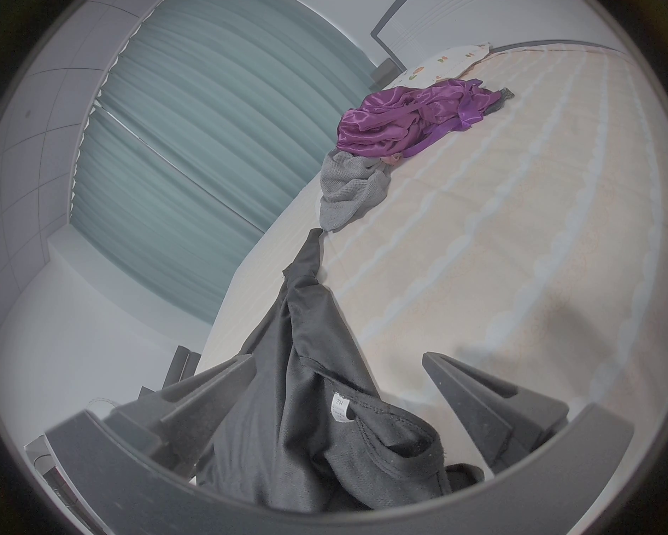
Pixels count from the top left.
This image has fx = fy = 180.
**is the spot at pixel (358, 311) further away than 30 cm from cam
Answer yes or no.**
No.

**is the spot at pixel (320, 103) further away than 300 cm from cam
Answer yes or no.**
No.

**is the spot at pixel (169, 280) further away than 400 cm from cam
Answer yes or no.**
No.

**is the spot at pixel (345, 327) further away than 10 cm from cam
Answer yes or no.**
Yes.

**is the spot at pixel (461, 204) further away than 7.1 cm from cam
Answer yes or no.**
Yes.

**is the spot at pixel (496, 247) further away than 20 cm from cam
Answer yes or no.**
No.

